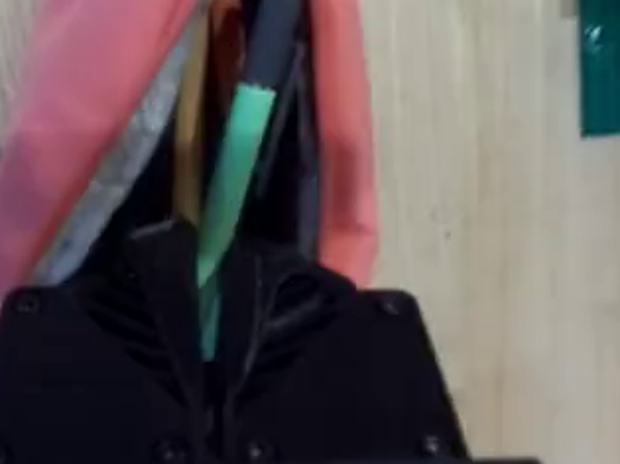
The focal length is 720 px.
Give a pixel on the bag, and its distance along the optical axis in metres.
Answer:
[77,93], 0.178 metres

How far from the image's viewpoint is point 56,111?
0.187 metres

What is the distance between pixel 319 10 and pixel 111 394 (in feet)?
0.414

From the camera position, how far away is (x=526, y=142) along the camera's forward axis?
328 mm

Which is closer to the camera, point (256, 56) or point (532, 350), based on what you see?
point (256, 56)

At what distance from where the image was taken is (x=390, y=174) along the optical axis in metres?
0.303

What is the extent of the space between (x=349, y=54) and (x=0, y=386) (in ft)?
0.434

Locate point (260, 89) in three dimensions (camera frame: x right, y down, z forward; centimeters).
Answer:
(-1.4, -4.0, 19.9)

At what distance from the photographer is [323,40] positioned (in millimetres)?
206

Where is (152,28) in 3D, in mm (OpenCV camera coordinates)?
(-38, -50, 170)

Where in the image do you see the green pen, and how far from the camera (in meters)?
[235,181], 0.198 meters

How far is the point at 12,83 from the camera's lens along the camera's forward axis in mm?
237

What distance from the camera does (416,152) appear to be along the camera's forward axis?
1.006 ft

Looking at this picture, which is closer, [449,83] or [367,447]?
[367,447]

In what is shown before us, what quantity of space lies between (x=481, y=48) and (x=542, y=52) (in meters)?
0.031

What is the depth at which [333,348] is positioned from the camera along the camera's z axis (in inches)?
5.69

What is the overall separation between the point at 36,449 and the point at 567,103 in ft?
0.940

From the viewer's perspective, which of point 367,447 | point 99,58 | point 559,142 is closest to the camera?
point 367,447

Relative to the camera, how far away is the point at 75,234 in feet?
0.621
